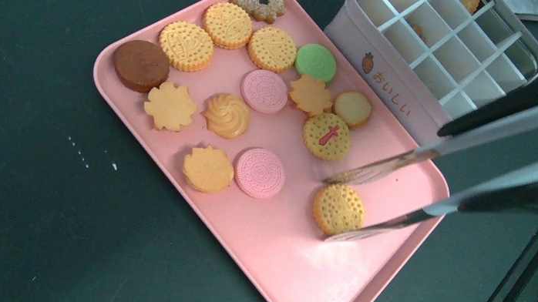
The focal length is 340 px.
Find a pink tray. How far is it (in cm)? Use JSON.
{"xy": [297, 266], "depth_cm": 28.2}
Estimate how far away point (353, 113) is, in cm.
32.8
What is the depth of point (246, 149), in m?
0.297
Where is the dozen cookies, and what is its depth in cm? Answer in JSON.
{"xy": [227, 115], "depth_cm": 28.8}
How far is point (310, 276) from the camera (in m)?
0.282
